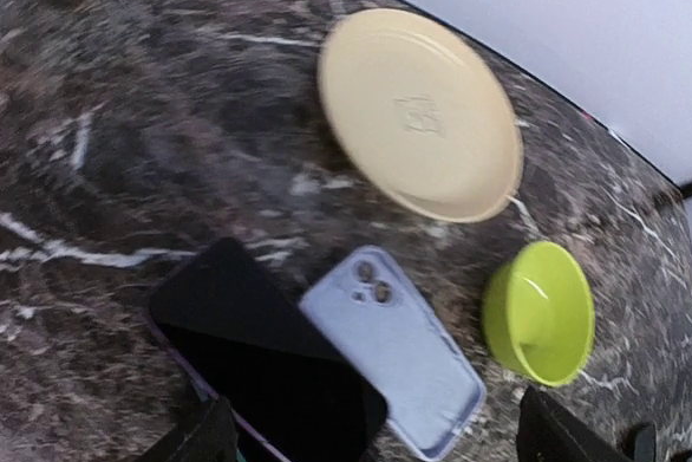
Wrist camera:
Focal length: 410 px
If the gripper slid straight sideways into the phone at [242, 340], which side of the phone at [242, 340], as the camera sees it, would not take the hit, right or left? left
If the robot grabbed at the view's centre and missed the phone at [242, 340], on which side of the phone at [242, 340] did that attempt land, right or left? right
